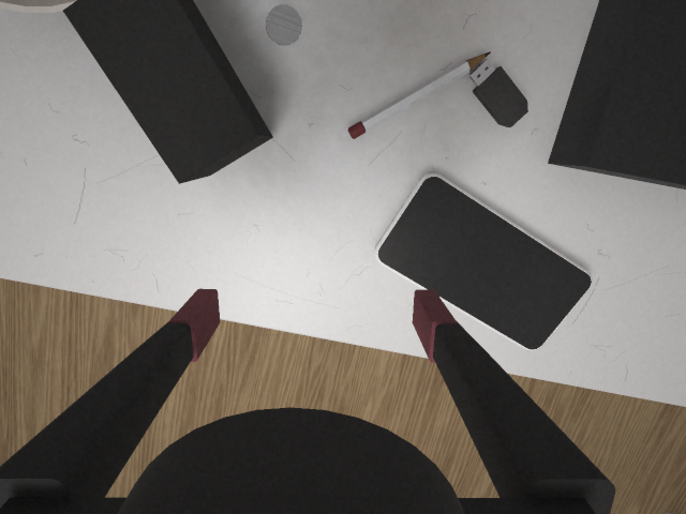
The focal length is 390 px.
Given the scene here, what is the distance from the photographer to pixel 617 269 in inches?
11.81

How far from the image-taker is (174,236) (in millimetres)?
276

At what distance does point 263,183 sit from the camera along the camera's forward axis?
269mm

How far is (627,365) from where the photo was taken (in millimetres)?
323

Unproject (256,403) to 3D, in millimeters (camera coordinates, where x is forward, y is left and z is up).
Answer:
(1052, 234, -394)

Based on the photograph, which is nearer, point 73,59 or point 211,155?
point 211,155

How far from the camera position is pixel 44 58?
24.1 centimetres

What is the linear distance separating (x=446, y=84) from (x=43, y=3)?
0.766 feet

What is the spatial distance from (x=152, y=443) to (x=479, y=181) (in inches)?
45.65

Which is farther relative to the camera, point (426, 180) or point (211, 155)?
point (426, 180)

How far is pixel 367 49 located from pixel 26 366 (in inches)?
46.84

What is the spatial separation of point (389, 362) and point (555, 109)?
858 millimetres

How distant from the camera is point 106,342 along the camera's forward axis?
0.982 metres

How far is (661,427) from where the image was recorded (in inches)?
44.76

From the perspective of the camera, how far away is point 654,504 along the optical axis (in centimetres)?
121.4

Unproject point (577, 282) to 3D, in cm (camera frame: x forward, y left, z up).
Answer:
(29.2, -17.0, -1.8)
